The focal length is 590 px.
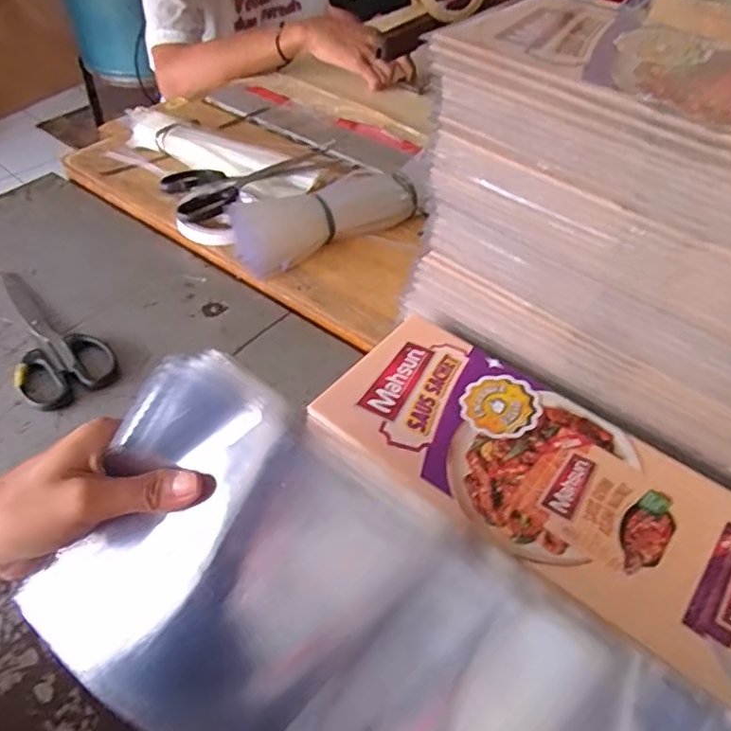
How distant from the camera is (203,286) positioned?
0.574 m

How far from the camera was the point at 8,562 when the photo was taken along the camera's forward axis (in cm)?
27.9

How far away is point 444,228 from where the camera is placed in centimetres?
43.4

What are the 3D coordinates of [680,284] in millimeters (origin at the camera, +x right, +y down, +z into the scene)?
(176, -45, 325)

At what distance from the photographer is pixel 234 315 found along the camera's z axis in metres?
0.550

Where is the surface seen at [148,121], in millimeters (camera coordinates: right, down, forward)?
(-269, -302, 726)

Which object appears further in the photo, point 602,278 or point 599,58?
point 602,278

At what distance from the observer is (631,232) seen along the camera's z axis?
12.97 inches

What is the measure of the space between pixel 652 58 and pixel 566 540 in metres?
0.281

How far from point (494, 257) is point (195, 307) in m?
0.290

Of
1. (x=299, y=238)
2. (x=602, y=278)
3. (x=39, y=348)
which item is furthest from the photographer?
(x=299, y=238)

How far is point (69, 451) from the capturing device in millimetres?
276

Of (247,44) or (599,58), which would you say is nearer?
(599,58)

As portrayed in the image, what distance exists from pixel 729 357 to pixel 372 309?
29.4 cm

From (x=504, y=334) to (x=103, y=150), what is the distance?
55.8cm

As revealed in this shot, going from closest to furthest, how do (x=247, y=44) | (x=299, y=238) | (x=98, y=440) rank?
(x=98, y=440)
(x=299, y=238)
(x=247, y=44)

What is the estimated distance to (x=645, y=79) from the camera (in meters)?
0.308

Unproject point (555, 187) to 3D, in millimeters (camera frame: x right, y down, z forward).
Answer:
(114, -106, 349)

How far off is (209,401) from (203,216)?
0.376 m

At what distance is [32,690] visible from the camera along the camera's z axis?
0.337m

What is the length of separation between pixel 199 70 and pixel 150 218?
1.182 feet

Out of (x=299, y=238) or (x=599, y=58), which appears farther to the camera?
(x=299, y=238)

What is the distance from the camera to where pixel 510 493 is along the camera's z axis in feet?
1.201
